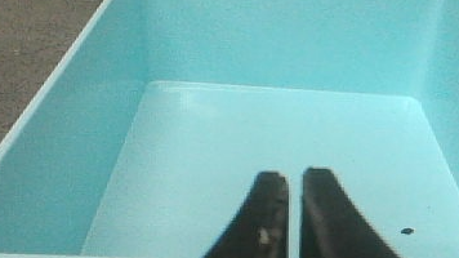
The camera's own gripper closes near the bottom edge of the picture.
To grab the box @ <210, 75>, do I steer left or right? Left.
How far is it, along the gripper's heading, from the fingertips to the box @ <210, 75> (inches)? Approx. 14.7 inches.
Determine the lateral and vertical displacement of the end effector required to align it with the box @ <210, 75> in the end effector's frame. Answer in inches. Left 2.4 inches, then down 4.4 inches.
